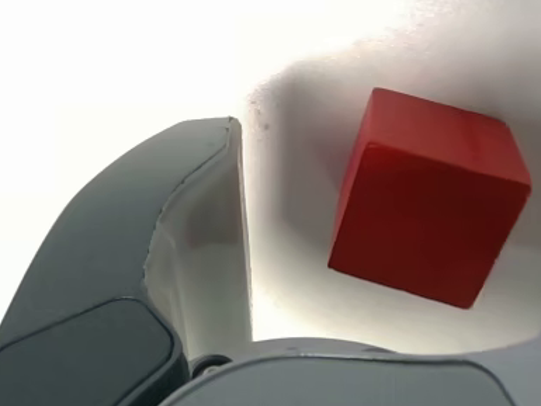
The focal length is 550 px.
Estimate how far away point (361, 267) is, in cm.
14.0
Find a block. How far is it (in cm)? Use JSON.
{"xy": [436, 190], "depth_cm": 12.6}
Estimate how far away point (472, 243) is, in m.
0.130
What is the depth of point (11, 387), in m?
0.066
